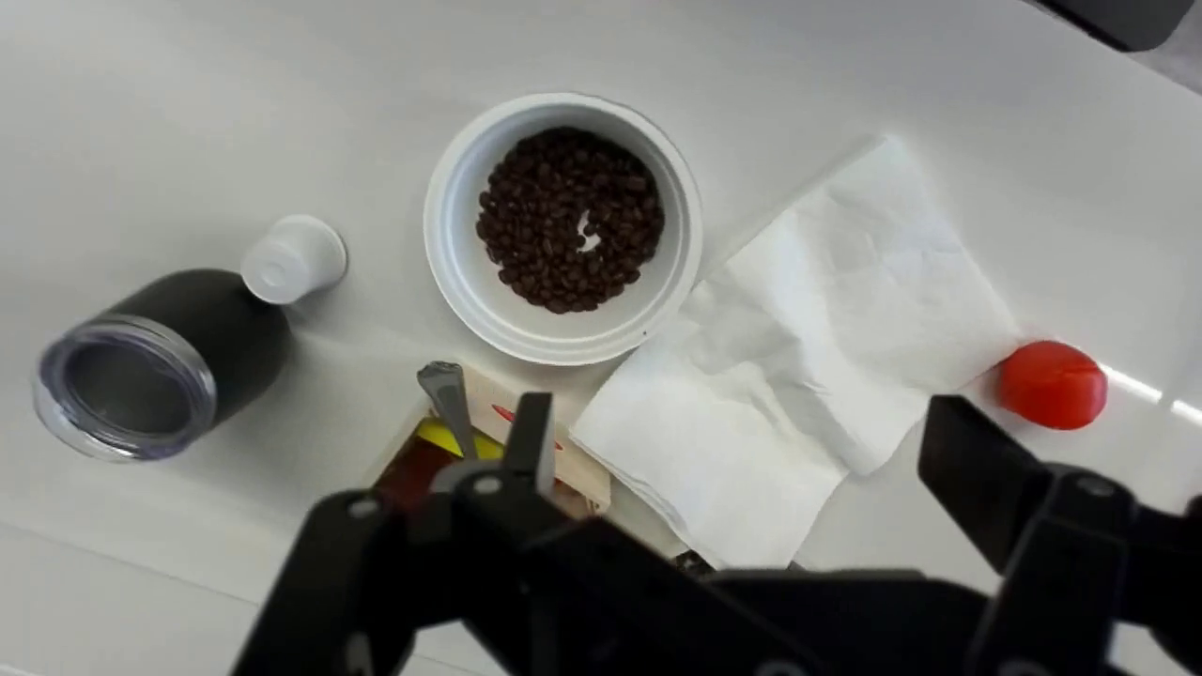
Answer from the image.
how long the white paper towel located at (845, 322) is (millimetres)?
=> close to 258 millimetres
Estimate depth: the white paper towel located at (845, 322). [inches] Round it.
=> It's roughly 18 inches from the lens.
